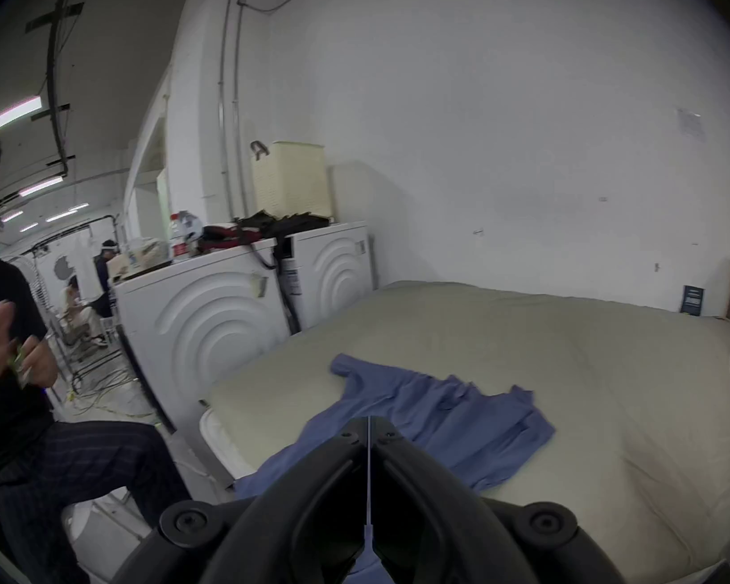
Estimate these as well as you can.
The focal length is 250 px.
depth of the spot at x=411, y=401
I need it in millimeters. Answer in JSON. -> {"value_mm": 478}
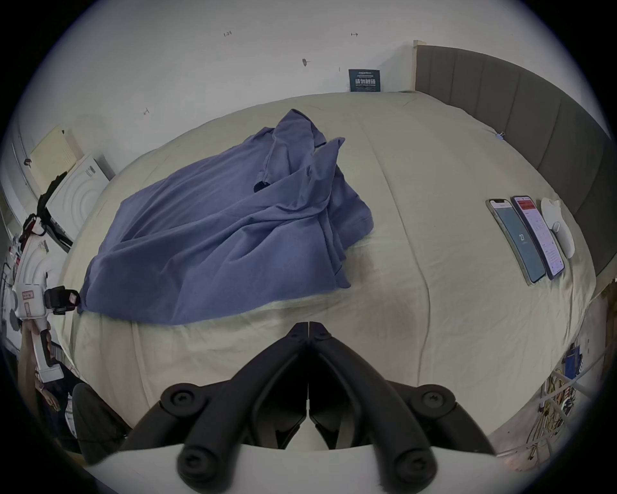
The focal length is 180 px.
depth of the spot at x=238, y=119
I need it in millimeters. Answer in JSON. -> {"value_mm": 551}
